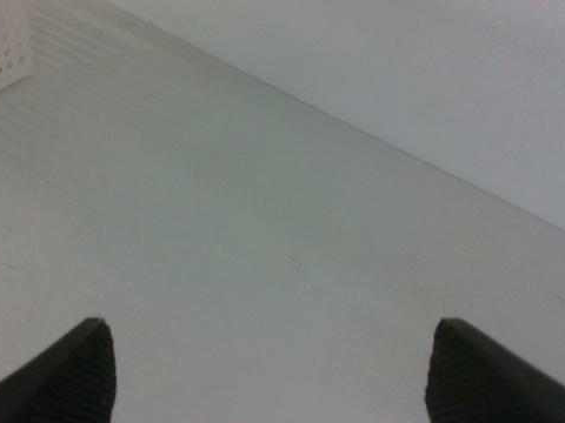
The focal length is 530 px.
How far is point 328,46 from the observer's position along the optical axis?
593mm

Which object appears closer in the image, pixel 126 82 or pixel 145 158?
pixel 145 158

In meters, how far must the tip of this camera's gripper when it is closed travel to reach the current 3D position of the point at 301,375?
0.29

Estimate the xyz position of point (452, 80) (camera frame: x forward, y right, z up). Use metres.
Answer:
(0.536, 0.166, 0.129)

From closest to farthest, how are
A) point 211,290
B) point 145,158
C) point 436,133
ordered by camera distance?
point 211,290
point 145,158
point 436,133

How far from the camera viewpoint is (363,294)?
0.46 meters

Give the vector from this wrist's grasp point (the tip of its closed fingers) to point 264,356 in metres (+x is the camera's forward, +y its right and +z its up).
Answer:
(0.287, -0.013, -0.079)

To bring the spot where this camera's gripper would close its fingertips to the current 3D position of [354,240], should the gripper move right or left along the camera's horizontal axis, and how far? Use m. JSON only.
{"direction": "right", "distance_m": 0.069}

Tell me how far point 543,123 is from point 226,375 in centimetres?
36.5

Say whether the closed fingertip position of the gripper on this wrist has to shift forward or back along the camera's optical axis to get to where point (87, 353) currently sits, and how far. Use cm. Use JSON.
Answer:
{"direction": "back", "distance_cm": 2.1}

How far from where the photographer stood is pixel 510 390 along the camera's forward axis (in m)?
0.09

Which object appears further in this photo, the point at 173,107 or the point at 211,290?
the point at 173,107

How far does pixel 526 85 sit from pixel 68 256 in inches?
17.01

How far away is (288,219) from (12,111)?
0.33 meters

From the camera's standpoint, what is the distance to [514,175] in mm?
555

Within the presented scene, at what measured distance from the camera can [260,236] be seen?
0.49 metres

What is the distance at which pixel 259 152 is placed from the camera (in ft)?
1.88

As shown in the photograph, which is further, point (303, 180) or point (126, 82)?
point (126, 82)

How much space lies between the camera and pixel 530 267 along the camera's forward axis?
1.685 ft

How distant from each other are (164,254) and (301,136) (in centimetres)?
22.8

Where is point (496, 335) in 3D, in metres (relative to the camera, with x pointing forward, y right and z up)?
(0.452, 0.175, -0.102)

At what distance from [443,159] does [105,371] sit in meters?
0.53

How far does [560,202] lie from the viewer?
21.43 inches

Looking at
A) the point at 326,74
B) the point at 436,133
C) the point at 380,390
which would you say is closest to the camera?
the point at 380,390

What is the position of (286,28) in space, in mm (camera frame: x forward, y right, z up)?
(614, 4, 210)

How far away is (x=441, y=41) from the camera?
520mm

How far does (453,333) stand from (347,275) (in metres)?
0.37
